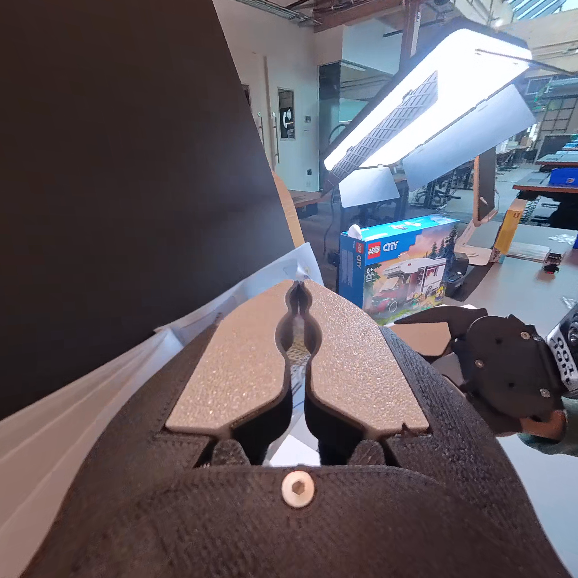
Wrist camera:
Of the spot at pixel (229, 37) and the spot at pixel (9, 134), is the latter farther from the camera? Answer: No.
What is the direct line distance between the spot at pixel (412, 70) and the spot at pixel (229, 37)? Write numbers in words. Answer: Five thousand two hundred six millimetres.
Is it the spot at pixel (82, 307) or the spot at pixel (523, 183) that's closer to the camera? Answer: The spot at pixel (82, 307).
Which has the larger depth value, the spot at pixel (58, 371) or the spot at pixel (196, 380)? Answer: The spot at pixel (58, 371).
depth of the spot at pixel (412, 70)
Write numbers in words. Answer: Three hundred fifty-one millimetres.
